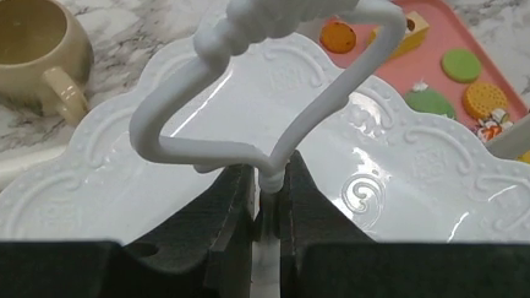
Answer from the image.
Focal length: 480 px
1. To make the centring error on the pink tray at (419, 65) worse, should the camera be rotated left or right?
left
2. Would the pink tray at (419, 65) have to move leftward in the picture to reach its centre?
yes
